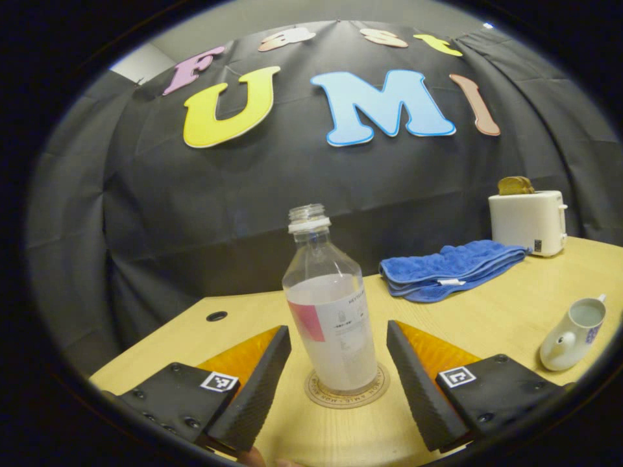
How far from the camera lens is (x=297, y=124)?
1.505ft

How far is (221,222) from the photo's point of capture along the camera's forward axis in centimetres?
51.2

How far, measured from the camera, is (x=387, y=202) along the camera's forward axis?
1.528ft

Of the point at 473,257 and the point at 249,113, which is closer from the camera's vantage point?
the point at 473,257

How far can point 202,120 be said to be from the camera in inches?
18.77

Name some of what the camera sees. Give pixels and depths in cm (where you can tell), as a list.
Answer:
- light wooden table (499,324)
- folded blue towel (450,269): 35.3 cm
- round cork coaster (346,399)
- white toaster (528,222)

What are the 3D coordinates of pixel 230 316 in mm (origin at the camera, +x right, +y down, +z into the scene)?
(-191, 215, 417)

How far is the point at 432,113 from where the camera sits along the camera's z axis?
1.380 ft

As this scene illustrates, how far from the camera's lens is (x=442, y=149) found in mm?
432

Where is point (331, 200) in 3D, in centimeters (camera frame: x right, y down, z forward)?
(4.5, -8.7, 47.6)

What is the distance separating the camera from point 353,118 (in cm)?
43.3

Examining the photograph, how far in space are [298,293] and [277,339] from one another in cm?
3.9

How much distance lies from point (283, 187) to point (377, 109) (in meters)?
0.338

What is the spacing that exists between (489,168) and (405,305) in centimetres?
54.7

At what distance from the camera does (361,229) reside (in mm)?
481

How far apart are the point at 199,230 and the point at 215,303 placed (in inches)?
9.23

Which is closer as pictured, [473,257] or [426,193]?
[473,257]

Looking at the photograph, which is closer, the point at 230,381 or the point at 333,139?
the point at 230,381
